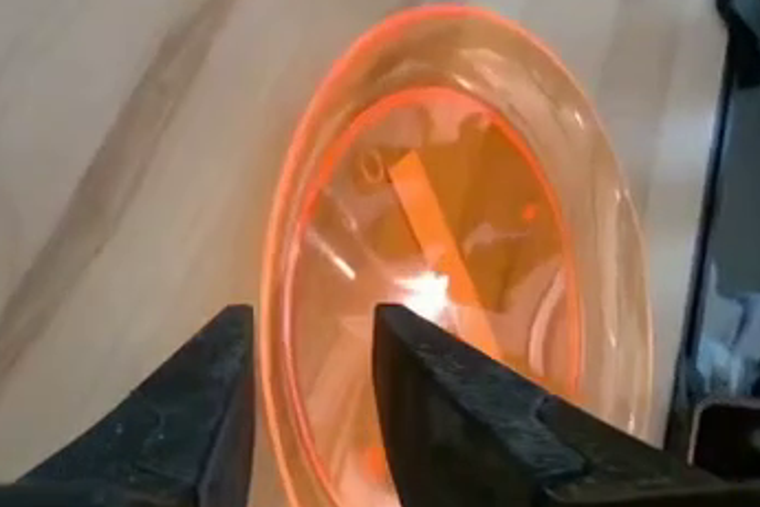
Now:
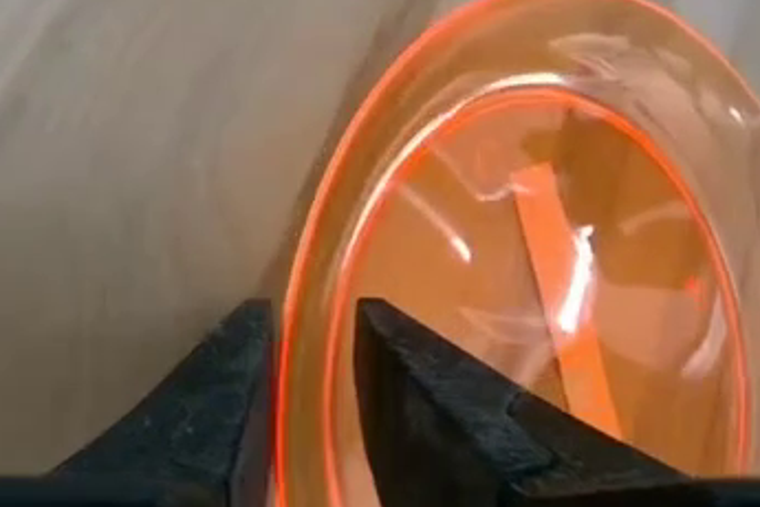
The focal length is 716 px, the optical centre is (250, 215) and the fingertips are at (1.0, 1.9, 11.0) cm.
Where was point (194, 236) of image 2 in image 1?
out of view
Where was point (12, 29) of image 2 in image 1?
out of view
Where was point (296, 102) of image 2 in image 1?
[78, 102]
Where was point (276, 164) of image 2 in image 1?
[55, 159]
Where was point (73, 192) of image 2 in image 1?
out of view
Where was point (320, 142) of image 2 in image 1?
[102, 137]
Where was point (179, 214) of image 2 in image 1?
out of view
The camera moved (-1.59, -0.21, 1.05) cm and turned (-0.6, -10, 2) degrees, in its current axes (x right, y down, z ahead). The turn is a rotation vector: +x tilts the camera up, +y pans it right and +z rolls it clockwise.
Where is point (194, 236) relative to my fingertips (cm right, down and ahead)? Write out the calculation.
In image 1: out of view, so can't triangulate
Depth by eye ≈ 10.7 cm
Right of the camera = (x - centre x) · depth / focal length = (194 - 250) · 10.7 / 716 = -0.8 cm
Down from the camera = (y - centre y) · depth / focal length = (236 - 215) · 10.7 / 716 = 0.3 cm
From the fingertips = (right, down, depth) - fingertips = (-0.8, 0.3, 10.7) - (1.0, 1.9, 11.0) = (-1.8, -1.6, -0.3) cm
Is that point where the fingertips would close? maybe
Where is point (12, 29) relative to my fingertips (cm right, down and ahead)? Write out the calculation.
In image 1: out of view, so can't triangulate
Depth by eye ≈ 9.9 cm
Right of the camera = (x - centre x) · depth / focal length = (12 - 250) · 9.9 / 716 = -3.3 cm
Down from the camera = (y - centre y) · depth / focal length = (29 - 215) · 9.9 / 716 = -2.6 cm
From the fingertips = (right, down, depth) - fingertips = (-3.3, -2.6, 9.9) - (1.0, 1.9, 11.0) = (-4.3, -4.5, -1.1) cm
Is that point where the fingertips would close? no
